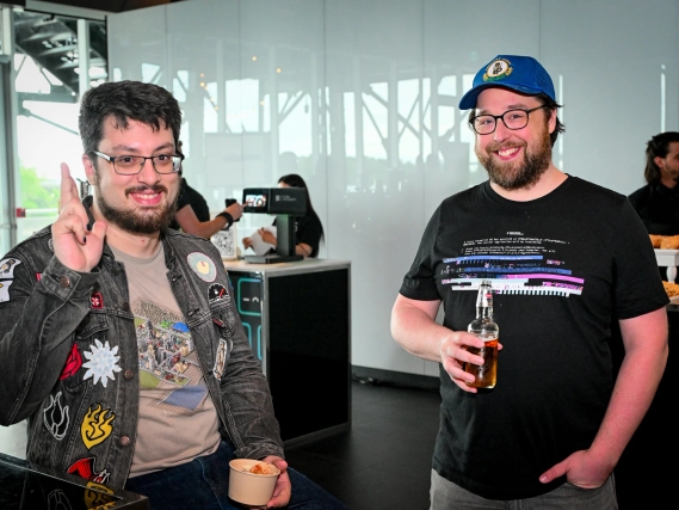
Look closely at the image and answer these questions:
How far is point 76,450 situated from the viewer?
5.72 ft

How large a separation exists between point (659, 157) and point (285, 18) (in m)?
3.38

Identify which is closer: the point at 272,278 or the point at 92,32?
the point at 272,278

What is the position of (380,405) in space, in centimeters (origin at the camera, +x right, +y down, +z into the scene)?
(29, 106, 581)

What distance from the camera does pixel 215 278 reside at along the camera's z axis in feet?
6.87

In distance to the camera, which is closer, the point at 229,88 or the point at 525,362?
the point at 525,362

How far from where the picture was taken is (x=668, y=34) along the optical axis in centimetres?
501

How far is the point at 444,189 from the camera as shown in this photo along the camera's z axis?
600 centimetres

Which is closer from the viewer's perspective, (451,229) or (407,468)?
(451,229)

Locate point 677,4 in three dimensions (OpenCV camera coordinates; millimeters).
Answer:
(2039, -1513, 4966)

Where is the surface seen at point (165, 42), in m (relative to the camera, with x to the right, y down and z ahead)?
(-1.66, -2.02, 7.83)

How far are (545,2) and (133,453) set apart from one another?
4.63m

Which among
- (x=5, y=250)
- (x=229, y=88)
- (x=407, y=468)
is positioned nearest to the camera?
(x=407, y=468)

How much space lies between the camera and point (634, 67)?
516 cm

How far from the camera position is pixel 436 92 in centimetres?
604

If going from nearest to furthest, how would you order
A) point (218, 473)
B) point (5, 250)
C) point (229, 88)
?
point (218, 473), point (229, 88), point (5, 250)

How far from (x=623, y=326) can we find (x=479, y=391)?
384 millimetres

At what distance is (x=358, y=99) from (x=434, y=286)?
4502 millimetres

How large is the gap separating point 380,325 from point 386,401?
72 centimetres

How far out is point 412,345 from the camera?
2082mm

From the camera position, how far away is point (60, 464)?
1.74 m

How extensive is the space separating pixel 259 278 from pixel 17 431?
183 centimetres

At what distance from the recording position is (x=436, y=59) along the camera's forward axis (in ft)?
19.7
